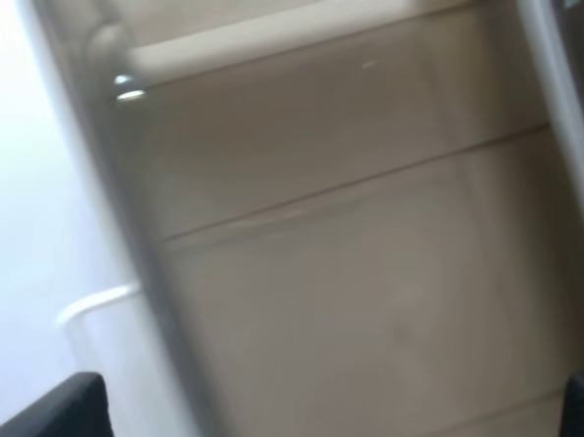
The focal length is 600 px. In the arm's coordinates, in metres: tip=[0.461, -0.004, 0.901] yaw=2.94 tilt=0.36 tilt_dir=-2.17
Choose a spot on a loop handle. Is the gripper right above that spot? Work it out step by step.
Loop handle: at (93, 306)
Spot straight below the gripper: (260, 276)
Offset right in the picture ≈ -0.074 m
Offset up in the picture ≈ -0.012 m
Picture right, in the arm's axes = (cos(yaw), sin(yaw)) = (cos(2.94), sin(2.94)) = (-0.980, 0.200)
Picture up, in the arm's axes = (-sin(yaw), cos(yaw)) = (-0.200, -0.980)
Move = offset right · picture right + offset up · picture up = -0.074 · (-0.980, 0.200) + (-0.012) · (-0.200, -0.980) = (0.075, -0.003) m
Goal = tip + move = (0.461, -0.004) + (0.075, -0.003) = (0.536, -0.007) m
Distance to move = √(0.075² + (-0.003)²) = 0.075 m
Lined up (within 0.02 m)? 0.075 ≥ 0.02, so no
